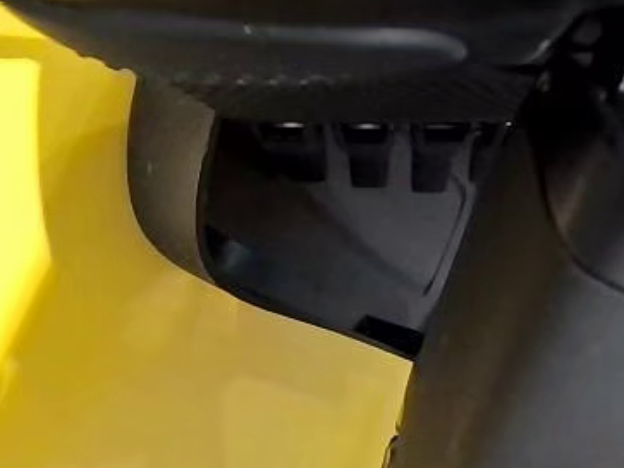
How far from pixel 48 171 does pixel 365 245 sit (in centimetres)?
7.9

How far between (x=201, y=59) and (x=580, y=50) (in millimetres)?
43

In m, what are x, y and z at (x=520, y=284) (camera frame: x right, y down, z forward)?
(0.026, 0.006, 0.062)

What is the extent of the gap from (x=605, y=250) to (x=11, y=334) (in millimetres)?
126

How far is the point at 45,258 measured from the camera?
132 millimetres

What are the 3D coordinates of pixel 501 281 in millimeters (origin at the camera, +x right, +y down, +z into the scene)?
(24, 6, 65)

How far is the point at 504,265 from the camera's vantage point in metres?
0.065

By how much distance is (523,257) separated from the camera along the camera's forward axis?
0.202 feet

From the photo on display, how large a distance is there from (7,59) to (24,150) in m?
0.019

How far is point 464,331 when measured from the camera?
7.2cm

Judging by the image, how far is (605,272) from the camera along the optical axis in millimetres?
54

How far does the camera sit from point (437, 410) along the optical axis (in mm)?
79

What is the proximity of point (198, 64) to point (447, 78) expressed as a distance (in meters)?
0.030

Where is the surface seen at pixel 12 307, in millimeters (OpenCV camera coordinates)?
(-65, 16, 130)

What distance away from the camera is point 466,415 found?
0.073 m

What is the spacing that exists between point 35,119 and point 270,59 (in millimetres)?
81

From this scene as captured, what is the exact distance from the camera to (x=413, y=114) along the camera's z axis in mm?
76

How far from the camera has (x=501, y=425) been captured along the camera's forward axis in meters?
0.069
